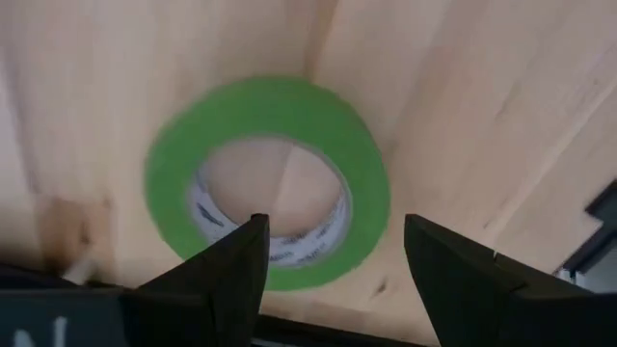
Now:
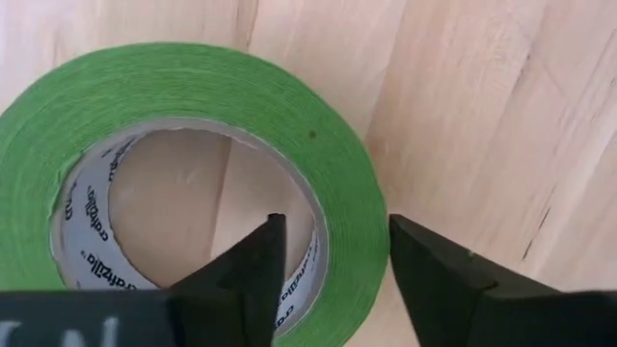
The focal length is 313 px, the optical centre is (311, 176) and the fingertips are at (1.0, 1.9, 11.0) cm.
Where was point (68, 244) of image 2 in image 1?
[192, 197]
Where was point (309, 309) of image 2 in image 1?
[336, 248]
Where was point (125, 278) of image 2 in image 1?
[218, 218]
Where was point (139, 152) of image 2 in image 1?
[231, 148]
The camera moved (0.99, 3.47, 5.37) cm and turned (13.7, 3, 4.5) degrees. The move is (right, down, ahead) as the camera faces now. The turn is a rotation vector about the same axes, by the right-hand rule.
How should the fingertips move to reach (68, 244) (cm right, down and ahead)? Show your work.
Match in image 1: (192, 197)
Lens distortion: small
Corrected for the turn = (192, 197) rotated by (-13.7, -3, -4.5) degrees = (171, 287)
Disparity in x = 171 - 68 = 103 px
Pixels from centre = 171 - 311 = -140 px
Depth = (focal length * move right - pixels from centre * move ahead) / disparity = (313 * 0.99 - (-140) * 5.37) / 103 = (309.87 - (-751.8)) / 103 = 1061.67 / 103 = 10.3 cm
Right of the camera = (x - centre x) * depth / focal length = (68 - 311) * 10.3 / 313 = -8.0 cm
Down from the camera = (y - centre y) * depth / focal length = (244 - 176) * 10.3 / 313 = 2.2 cm
From the fingertips = (right, down, depth) - fingertips = (-8.0, 2.2, 10.3) - (1.0, 1.9, 11.0) = (-9.0, 0.3, -0.7) cm
Would the fingertips close on that exact spot? no
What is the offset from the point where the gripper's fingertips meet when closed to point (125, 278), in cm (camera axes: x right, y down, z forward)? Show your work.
Match in image 1: (218, 218)
Lens distortion: small
Corrected for the turn = (218, 218) rotated by (-13.7, -3, -4.5) degrees = (200, 309)
Disparity in x = 200 - 125 = 75 px
Pixels from centre = 200 - 311 = -111 px
Depth = (focal length * move right - pixels from centre * move ahead) / disparity = (313 * 0.99 - (-111) * 5.37) / 75 = (309.87 - (-596.07)) / 75 = 905.94 / 75 = 12.1 cm
Right of the camera = (x - centre x) * depth / focal length = (125 - 311) * 12.1 / 313 = -7.2 cm
Down from the camera = (y - centre y) * depth / focal length = (278 - 176) * 12.1 / 313 = 3.9 cm
From the fingertips = (right, down, depth) - fingertips = (-7.2, 3.9, 12.1) - (1.0, 1.9, 11.0) = (-8.2, 2.0, 1.1) cm
Would the fingertips close on that exact spot? no
